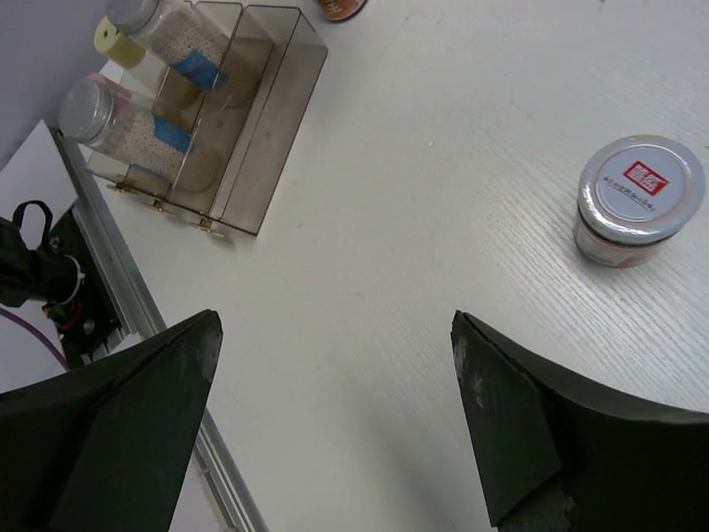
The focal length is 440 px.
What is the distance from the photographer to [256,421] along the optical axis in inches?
16.97

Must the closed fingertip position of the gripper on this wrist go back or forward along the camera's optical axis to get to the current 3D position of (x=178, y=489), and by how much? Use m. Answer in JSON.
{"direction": "back", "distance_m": 0.033}

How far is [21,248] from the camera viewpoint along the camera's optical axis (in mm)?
490

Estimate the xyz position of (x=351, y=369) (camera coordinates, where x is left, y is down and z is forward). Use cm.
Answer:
(0.3, 8.9, 39.8)

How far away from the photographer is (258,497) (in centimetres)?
41.6

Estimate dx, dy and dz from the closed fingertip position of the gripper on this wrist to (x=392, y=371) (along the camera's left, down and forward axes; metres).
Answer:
(-0.040, 0.071, 0.232)

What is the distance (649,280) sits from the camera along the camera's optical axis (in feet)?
1.026

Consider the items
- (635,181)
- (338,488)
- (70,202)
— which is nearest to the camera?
(635,181)

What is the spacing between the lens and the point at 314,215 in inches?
17.48

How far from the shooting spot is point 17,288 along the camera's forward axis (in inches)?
19.10

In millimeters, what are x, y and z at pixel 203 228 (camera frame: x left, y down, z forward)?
(155, -45, 443)

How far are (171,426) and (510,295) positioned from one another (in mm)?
298

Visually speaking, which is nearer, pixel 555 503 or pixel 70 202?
pixel 555 503

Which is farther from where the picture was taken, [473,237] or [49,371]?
[49,371]

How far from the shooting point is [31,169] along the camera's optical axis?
67.3 centimetres

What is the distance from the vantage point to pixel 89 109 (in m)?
0.380

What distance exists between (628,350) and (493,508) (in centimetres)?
26.2

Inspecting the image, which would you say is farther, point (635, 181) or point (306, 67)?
point (306, 67)

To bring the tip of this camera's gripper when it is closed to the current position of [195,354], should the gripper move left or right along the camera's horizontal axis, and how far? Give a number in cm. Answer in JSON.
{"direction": "left", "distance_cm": 4.0}

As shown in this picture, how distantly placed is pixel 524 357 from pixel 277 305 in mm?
363

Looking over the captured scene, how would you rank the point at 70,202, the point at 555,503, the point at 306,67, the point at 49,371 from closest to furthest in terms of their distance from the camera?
the point at 555,503, the point at 306,67, the point at 49,371, the point at 70,202

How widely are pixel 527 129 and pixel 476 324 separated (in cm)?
29.7

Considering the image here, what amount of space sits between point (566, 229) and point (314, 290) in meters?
0.231

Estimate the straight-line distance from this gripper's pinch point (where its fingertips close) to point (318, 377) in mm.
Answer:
276

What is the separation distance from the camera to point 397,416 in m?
0.373

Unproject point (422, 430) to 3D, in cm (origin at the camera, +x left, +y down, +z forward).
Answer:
(-5.7, 13.2, 36.2)

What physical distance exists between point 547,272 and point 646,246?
8.9 cm
